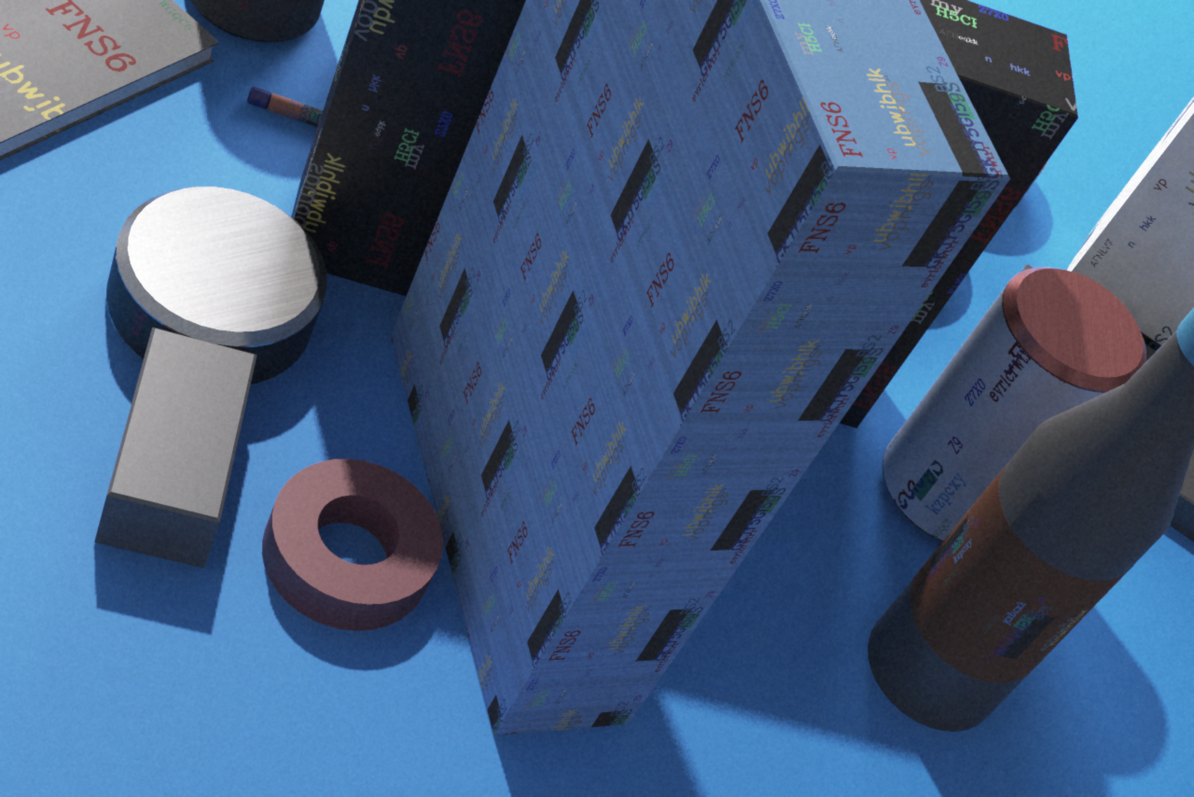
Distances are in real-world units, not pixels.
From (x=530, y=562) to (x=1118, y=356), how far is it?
267 millimetres

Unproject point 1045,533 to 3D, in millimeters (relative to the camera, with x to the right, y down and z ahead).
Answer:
(164, 49, 721)

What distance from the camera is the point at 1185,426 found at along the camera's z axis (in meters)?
0.684

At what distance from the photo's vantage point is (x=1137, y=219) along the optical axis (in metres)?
0.955

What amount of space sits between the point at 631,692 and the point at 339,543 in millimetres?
129

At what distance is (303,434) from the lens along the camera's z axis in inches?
31.35

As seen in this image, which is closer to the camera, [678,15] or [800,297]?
[800,297]

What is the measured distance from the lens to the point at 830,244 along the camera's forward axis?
0.543m

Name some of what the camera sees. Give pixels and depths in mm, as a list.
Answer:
- block (177, 449): 730 mm

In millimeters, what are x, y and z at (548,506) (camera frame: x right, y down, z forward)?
(-17, 38, 690)

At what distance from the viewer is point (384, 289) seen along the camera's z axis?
2.816ft

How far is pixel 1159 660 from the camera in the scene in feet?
2.884

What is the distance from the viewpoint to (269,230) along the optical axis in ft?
2.658

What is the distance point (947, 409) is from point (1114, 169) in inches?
12.79

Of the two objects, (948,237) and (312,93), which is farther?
(312,93)

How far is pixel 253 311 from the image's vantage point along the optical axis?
0.781 metres

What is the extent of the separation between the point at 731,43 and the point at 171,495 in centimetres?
28.0

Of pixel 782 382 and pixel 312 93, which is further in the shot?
pixel 312 93
